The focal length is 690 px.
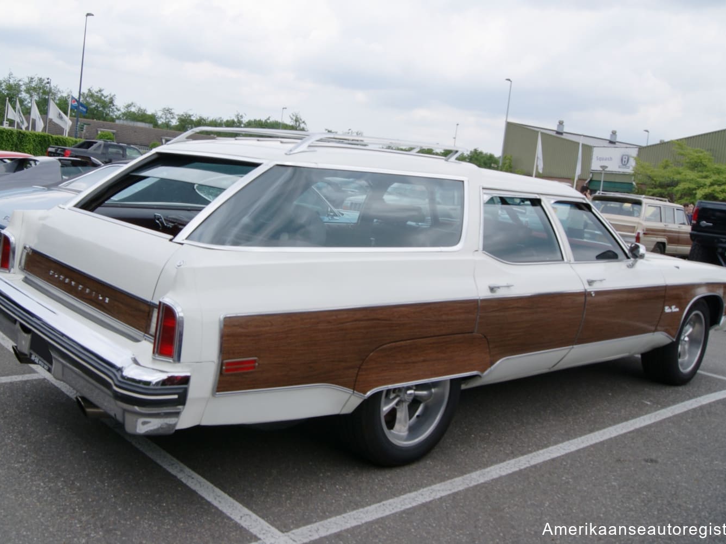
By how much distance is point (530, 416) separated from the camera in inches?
189

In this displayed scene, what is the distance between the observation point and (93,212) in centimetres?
393

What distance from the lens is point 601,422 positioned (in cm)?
481

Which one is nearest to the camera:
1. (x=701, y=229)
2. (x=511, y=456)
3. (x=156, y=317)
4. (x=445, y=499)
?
(x=156, y=317)

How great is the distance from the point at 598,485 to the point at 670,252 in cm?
1351

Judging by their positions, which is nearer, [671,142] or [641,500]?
[641,500]

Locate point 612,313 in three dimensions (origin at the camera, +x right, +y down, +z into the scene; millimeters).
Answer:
(1715, 285, 4716)

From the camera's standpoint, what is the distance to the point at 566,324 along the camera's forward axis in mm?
4339

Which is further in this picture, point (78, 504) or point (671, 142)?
point (671, 142)

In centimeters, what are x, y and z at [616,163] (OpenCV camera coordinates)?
(1550, -664, 4199)

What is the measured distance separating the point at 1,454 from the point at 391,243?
2238 millimetres

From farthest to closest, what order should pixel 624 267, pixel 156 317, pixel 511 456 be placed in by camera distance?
pixel 624 267 → pixel 511 456 → pixel 156 317

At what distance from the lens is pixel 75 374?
3042mm

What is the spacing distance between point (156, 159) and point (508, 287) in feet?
7.41

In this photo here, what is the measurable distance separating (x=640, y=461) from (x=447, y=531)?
1.65 meters

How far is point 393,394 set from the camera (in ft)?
11.9

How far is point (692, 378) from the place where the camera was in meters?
6.10

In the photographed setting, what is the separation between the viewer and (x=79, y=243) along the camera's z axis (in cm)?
346

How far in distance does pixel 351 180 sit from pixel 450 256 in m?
0.68

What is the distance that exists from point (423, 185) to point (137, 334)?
1783 mm

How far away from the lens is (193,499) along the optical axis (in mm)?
3185

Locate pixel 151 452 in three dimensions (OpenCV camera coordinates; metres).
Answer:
(-1.13, 0.96, 3.64)

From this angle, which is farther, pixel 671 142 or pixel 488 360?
pixel 671 142
